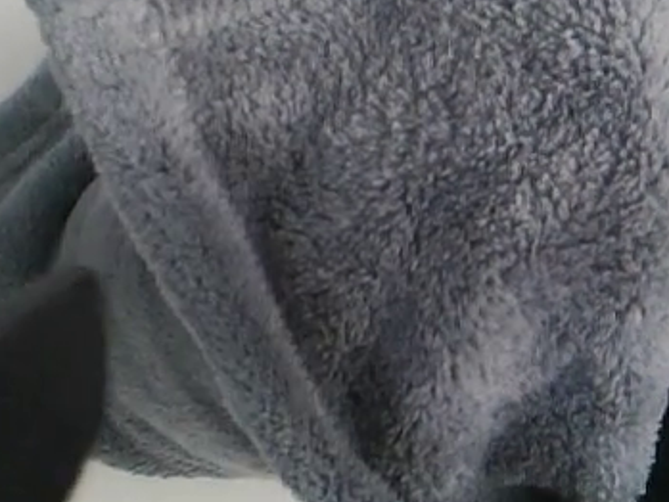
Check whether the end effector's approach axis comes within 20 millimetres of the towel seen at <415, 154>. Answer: yes
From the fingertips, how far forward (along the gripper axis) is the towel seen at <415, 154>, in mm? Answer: approximately 58 millimetres
